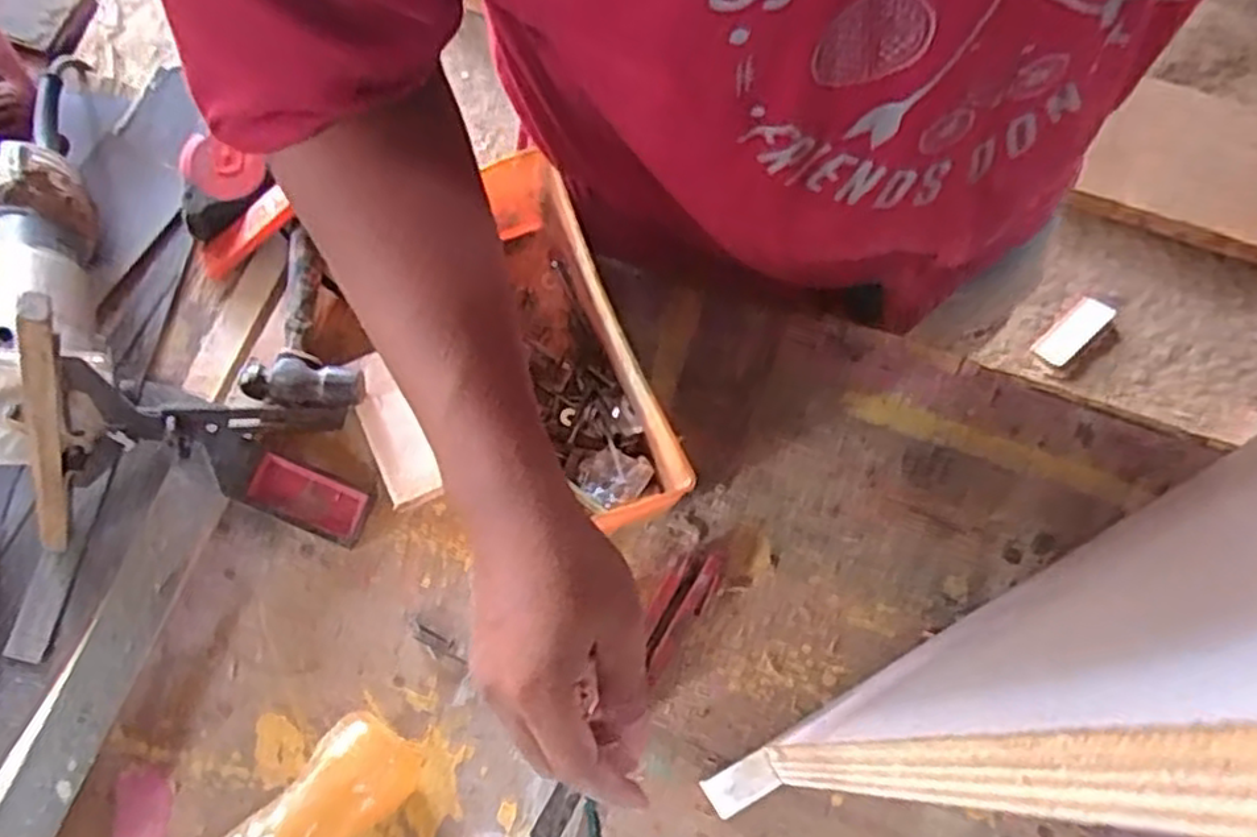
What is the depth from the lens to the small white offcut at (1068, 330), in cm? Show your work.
Edge pixels: (1107, 303), (1043, 367)
Real size across the view ≈ 15.3 cm
Size in the image = √((1107 − 1043)² + (367 − 303)²) = 91 px
Focal length ≈ 870 px
Depth = focal length × real size ÷ size in the image = 870 × 15.3 ÷ 91 = 146.3 cm
